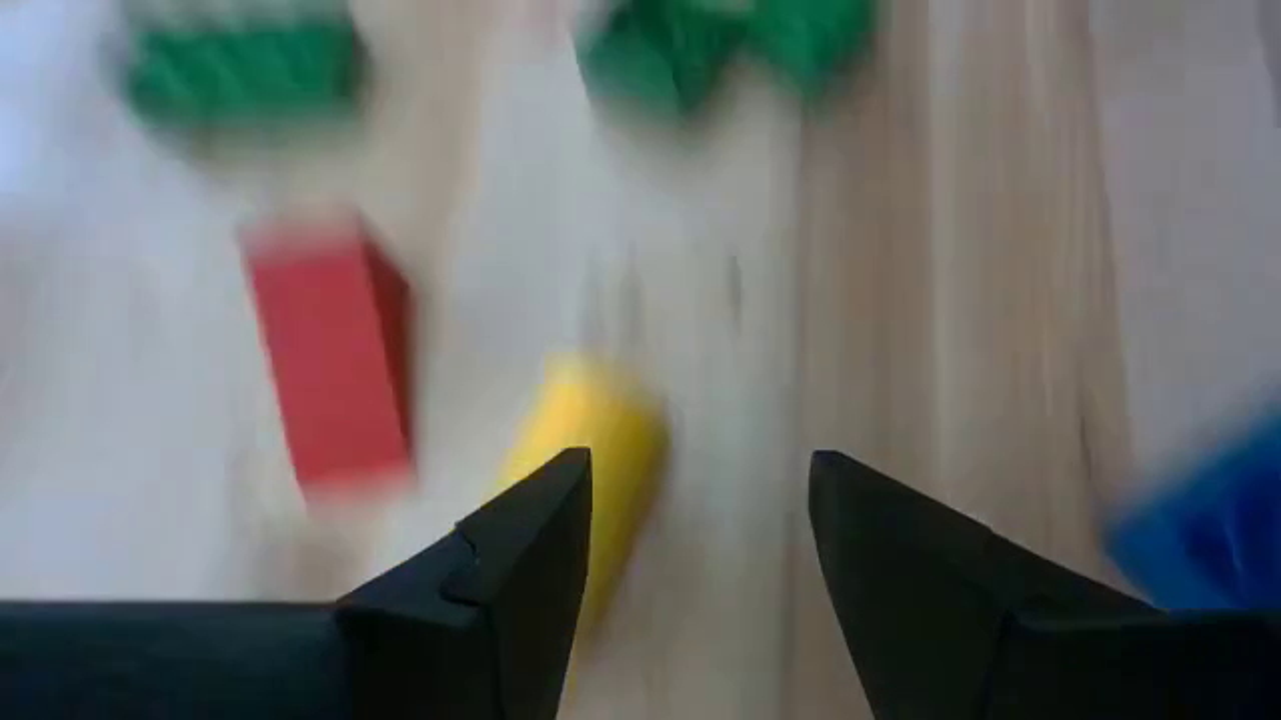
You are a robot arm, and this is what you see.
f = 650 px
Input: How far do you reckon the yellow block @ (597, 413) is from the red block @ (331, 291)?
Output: About 7.1cm
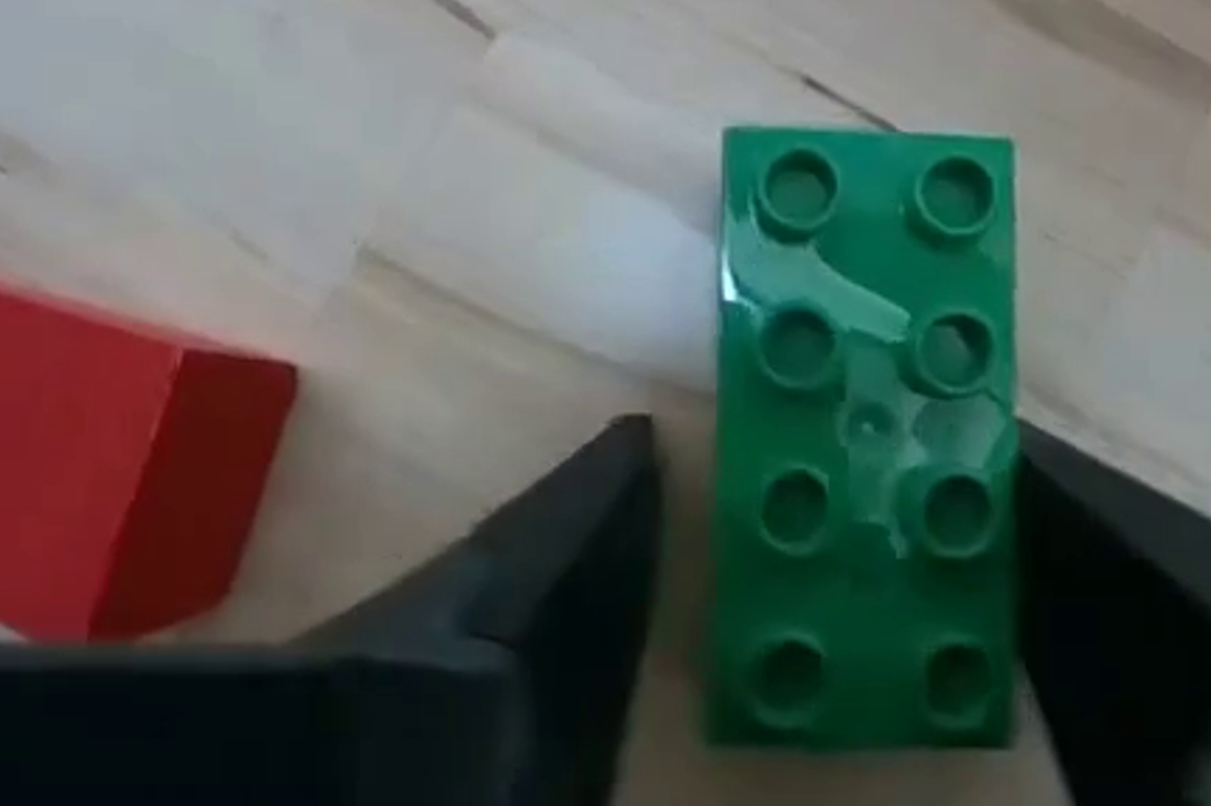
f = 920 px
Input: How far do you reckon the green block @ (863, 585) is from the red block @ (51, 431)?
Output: About 7.5cm
